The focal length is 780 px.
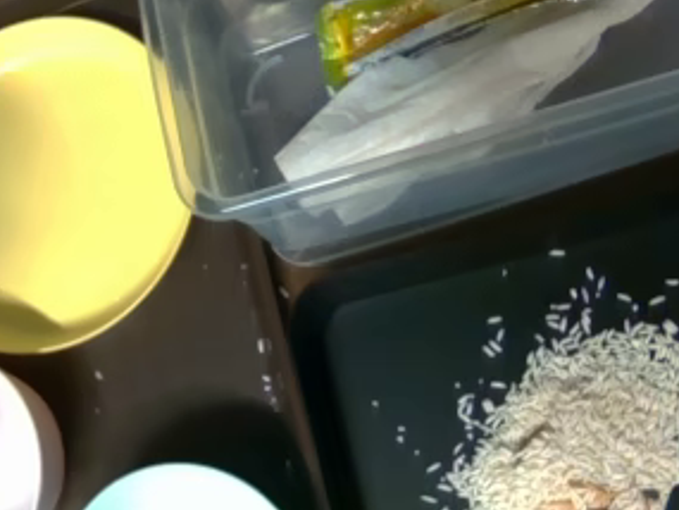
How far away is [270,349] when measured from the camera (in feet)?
1.257

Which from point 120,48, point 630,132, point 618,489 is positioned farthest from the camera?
point 120,48

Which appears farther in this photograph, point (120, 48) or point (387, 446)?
point (120, 48)

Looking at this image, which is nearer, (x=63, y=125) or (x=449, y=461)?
(x=449, y=461)

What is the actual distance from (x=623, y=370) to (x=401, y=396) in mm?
99

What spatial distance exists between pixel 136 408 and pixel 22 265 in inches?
4.11

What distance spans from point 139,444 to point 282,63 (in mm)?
211

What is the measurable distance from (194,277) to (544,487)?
0.640ft

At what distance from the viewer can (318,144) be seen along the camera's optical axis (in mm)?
364

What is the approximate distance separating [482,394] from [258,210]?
0.146 m

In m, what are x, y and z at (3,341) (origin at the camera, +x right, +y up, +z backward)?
(-0.179, -0.046, -0.395)

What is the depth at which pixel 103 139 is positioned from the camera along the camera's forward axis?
1.374 feet

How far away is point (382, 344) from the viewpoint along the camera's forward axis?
1.237ft

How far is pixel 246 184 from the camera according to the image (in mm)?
356

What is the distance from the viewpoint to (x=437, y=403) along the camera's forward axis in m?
0.368

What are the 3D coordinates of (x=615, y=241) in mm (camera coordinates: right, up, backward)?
(126, 6, -370)

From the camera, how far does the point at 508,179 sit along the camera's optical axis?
1.123 feet

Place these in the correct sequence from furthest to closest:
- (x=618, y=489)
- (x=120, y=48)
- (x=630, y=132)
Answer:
(x=120, y=48) > (x=618, y=489) > (x=630, y=132)

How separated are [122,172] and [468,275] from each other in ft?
0.624

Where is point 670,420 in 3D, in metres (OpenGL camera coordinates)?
(0.144, -0.073, -0.351)

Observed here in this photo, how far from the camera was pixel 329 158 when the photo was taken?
0.359 m

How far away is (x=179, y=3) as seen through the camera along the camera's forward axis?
13.01 inches

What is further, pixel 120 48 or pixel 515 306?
pixel 120 48
